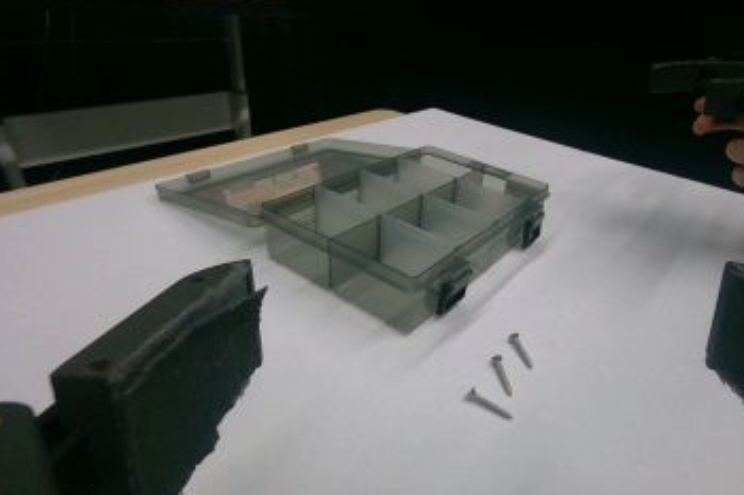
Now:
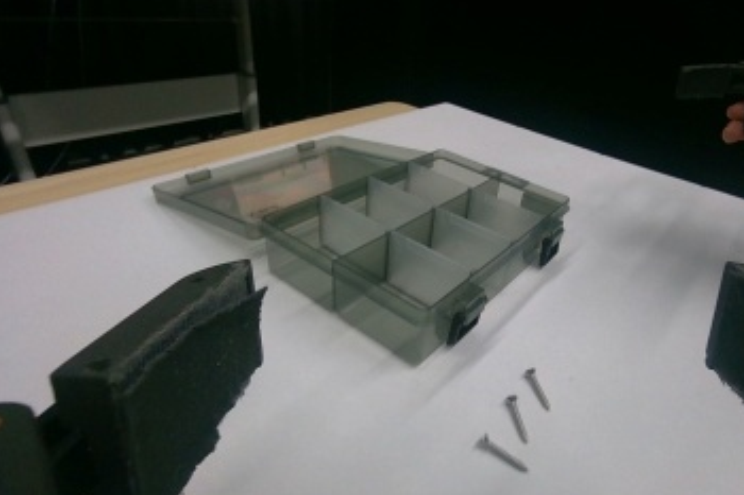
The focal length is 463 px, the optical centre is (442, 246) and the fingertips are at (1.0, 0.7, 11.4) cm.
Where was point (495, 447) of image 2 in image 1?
[481, 399]
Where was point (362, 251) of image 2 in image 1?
[355, 232]
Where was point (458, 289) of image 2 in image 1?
[444, 261]
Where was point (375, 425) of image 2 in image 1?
[370, 384]
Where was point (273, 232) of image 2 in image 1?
[273, 219]
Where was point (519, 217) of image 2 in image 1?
[502, 202]
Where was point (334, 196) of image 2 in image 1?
[328, 186]
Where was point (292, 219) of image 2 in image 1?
[291, 208]
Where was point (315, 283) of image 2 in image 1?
[314, 266]
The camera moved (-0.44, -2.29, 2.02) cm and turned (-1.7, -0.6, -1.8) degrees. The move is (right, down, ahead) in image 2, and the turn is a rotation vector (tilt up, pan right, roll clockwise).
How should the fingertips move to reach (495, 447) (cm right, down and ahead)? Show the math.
Match in image 1: (481, 399)
Lens distortion: small
Without the rotation = (481, 399) rotated by (1.7, 0.6, 1.8) degrees = (481, 385)
Parallax in y = 385 − 447 = -62 px
Pixels from centre = 385 − 246 = 139 px
Depth = (focal length × move down − pixels from centre × move ahead) / parallax = (463 × (-2.29) − 139 × 2.02) / (-62) = (-1060.27 − 280.78) / (-62) = -1341.05 / (-62) = 21.6 cm
Right of the camera = (x − centre x) × depth / focal length = (495 − 442) × 21.6 / 463 = 2.5 cm
Down from the camera = (y − centre y) × depth / focal length = (447 − 246) × 21.6 / 463 = 9.4 cm
From the fingertips = (right, down, depth) − fingertips = (2.5, 9.4, 21.6) − (1.0, 0.7, 11.4) = (1.5, 8.7, 10.2) cm
Would the fingertips close on that exact spot? no
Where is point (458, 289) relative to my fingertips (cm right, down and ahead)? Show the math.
Match in image 1: (444, 261)
Lens distortion: small
Without the rotation = (444, 261) rotated by (1.7, 0.6, 1.8) degrees = (449, 247)
Parallax in y = 247 − 289 = -42 px
Pixels from centre = 247 − 246 = 1 px
Depth = (focal length × move down − pixels from centre × move ahead) / parallax = (463 × (-2.29) − 1 × 2.02) / (-42) = (-1060.27 − 2.02) / (-42) = -1062.29 / (-42) = 25.3 cm
Right of the camera = (x − centre x) × depth / focal length = (458 − 442) × 25.3 / 463 = 0.9 cm
Down from the camera = (y − centre y) × depth / focal length = (289 − 246) × 25.3 / 463 = 2.3 cm
From the fingertips = (right, down, depth) − fingertips = (0.9, 2.3, 25.3) − (1.0, 0.7, 11.4) = (-0.1, 1.6, 13.9) cm
Would the fingertips close on that exact spot? no
